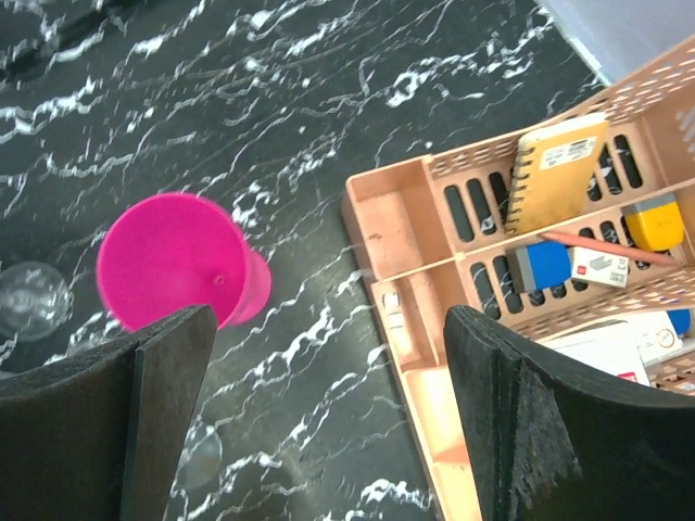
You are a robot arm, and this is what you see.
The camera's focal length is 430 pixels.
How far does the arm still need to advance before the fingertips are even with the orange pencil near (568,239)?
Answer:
About 19.0 cm, forward only.
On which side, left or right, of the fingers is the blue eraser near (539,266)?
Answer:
Right!
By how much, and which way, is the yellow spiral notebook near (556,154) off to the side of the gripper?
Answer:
Roughly 18.5 cm right.
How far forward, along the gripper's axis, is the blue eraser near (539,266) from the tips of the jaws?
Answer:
Around 16.3 cm forward.
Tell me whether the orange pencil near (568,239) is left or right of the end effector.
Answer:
That's right.
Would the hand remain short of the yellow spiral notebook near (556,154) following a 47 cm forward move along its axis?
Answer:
no
